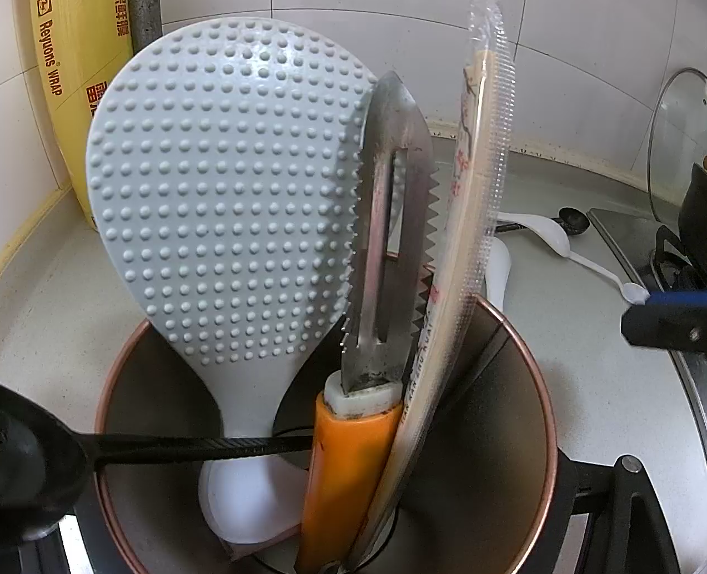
> How far is point (532, 99) from me, looking through this camera? No need to be exact.
Around 44cm.
> Estimate the distance from the camera to point (514, 270). No need to be exact.
I'd estimate 41cm.
> what depth is point (129, 318) at
No need to be exact.
About 28cm.
> Straight-line distance, point (79, 332) to point (532, 99)? No need to be exact.
My estimate is 67cm.
> What depth does the camera see point (31, 345) at? No need to be exact.
About 23cm.
> What's the depth to point (79, 332)? No need to be exact.
That's 26cm.
> Is point (522, 135) in front of point (105, 281), as seen from the camera?
no
